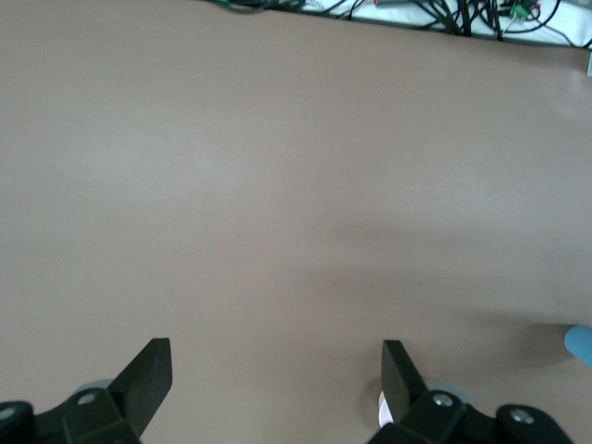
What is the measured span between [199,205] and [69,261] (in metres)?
0.244

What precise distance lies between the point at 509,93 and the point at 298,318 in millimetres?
537

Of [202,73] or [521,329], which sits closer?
[202,73]

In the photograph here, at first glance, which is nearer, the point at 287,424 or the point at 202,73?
the point at 202,73

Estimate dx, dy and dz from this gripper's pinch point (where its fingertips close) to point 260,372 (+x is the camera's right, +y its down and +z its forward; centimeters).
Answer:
(-5.8, 19.9, 47.3)

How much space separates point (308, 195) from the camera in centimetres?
61.8

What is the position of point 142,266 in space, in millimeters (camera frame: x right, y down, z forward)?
(-270, 71, 618)

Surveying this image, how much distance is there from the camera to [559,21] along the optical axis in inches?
24.06

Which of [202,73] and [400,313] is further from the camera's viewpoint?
[400,313]

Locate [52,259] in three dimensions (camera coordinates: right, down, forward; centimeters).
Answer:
(-42.5, 5.8, 61.2)

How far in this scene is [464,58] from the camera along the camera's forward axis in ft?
2.002

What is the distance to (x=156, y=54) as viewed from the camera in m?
0.594

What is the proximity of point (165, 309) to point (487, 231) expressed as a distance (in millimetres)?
583

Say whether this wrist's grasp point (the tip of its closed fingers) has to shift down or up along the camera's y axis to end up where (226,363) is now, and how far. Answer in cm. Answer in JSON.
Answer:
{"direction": "down", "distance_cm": 18.1}

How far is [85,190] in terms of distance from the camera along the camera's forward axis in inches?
23.85

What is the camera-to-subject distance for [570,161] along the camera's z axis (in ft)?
2.062

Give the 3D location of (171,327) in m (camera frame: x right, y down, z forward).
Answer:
(-0.223, 0.179, 0.627)

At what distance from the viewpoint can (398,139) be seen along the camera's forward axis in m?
0.616

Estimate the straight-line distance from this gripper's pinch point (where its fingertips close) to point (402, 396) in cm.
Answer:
6.4

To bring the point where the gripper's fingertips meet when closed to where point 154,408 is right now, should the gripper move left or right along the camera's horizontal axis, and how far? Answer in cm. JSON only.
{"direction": "left", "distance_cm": 4.5}

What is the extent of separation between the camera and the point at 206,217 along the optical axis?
616 mm

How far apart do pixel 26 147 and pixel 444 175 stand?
71.4cm

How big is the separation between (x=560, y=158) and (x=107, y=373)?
0.885 meters

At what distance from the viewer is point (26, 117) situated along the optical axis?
594mm

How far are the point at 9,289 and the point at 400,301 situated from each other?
67.9 cm
